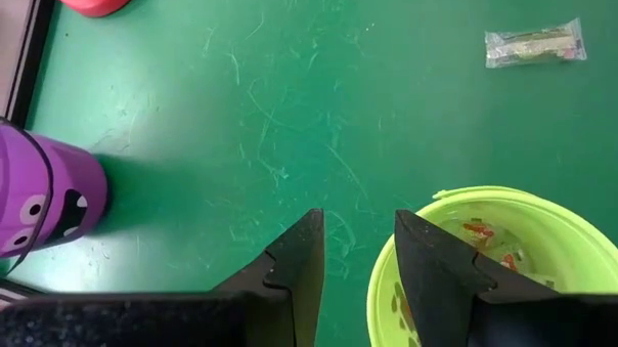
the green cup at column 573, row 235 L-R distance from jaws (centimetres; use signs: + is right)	+13.1
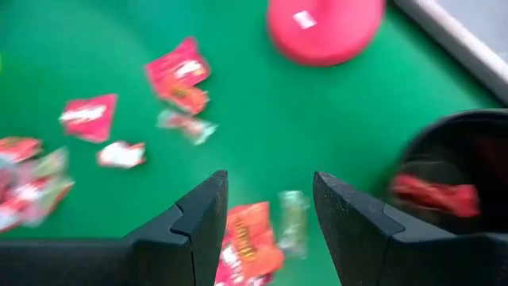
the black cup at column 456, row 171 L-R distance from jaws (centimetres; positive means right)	+21.1
